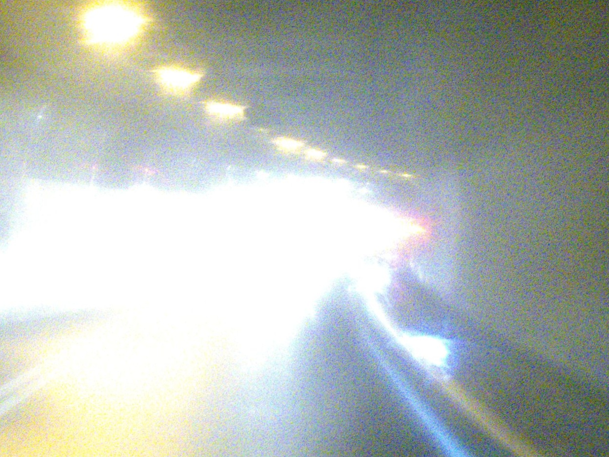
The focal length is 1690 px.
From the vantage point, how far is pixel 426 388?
1564 cm

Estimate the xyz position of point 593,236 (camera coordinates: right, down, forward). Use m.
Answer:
(2.77, 0.08, 16.26)

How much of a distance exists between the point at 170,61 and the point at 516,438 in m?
24.6

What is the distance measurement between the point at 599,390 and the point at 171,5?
15.0 meters

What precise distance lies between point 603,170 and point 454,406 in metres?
2.93

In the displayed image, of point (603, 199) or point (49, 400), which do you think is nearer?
point (49, 400)

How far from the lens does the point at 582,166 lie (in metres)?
17.2

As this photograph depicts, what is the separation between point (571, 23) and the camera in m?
16.6

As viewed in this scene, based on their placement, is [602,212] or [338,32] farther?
[338,32]

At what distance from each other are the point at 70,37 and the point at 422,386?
18.4 meters

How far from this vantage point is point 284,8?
27828 millimetres

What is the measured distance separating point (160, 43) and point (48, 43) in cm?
257

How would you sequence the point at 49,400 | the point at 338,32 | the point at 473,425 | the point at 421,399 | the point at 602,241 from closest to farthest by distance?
the point at 473,425
the point at 49,400
the point at 421,399
the point at 602,241
the point at 338,32

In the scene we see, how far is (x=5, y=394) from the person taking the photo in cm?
1430

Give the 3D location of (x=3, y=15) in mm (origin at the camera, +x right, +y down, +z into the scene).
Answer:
(-4986, -3501, 27822)

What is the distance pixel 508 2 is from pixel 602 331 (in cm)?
641

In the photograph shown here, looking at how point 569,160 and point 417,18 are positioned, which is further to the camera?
point 417,18

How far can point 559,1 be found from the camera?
16.8m

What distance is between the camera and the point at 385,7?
27.6 meters

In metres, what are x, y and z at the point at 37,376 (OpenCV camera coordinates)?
(-2.59, 1.43, 16.28)

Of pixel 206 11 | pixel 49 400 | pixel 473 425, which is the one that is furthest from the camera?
pixel 206 11

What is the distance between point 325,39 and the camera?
1282 inches

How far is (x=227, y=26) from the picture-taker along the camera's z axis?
30.5 metres
